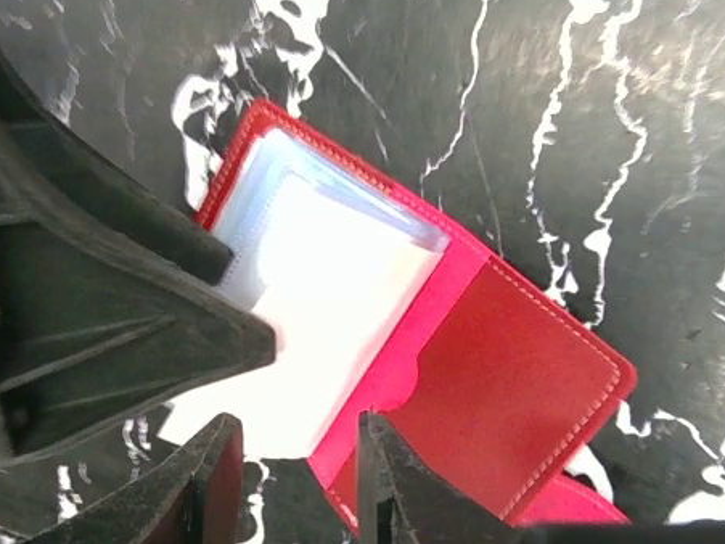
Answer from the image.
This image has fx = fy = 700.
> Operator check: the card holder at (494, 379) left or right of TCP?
Right
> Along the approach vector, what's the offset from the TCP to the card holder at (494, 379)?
5.0 centimetres
